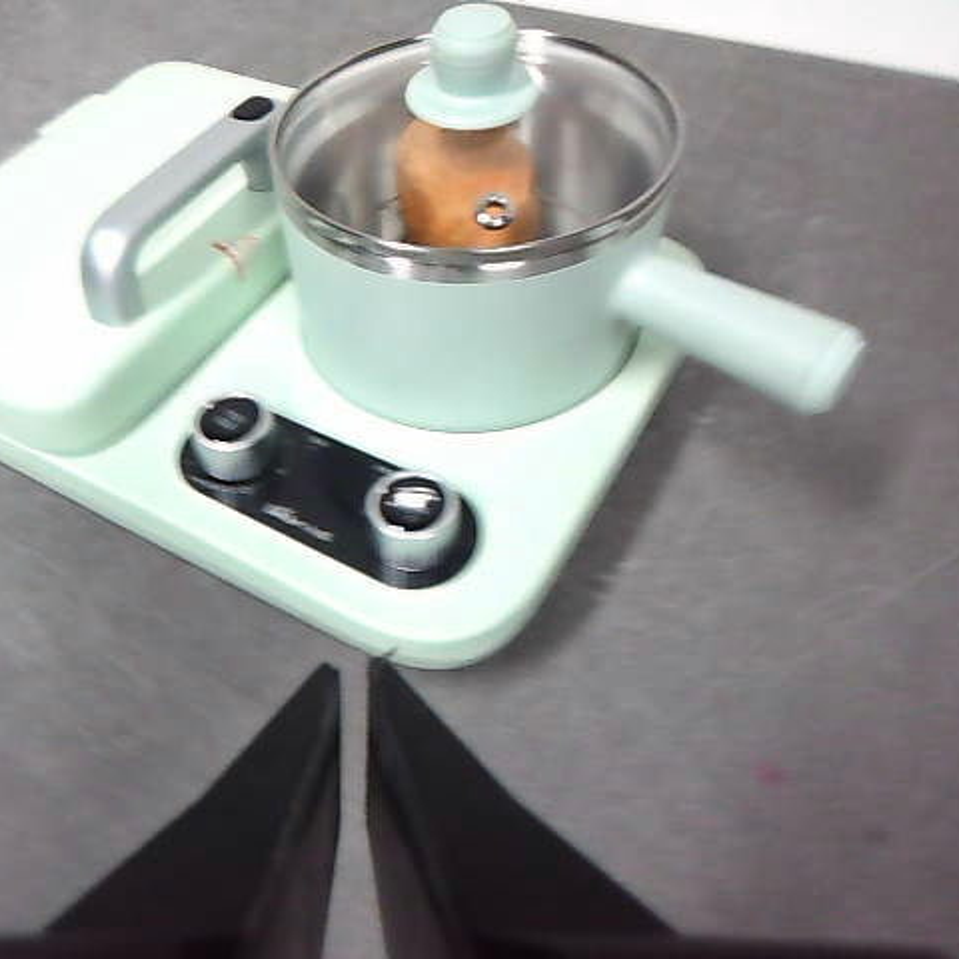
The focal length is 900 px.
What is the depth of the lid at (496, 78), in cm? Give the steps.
Actual span ≈ 4.3 cm
Opposite edges: (429, 49), (535, 95)
Apparent span = √((535 − 429)² + (95 − 49)²) = 116 px
Distance from the camera = focal length × actual span / apparent span = 900 × 4.3 / 116 = 33.4 cm
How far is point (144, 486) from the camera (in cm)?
37.0
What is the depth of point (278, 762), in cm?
9.2
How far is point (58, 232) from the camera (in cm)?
43.1
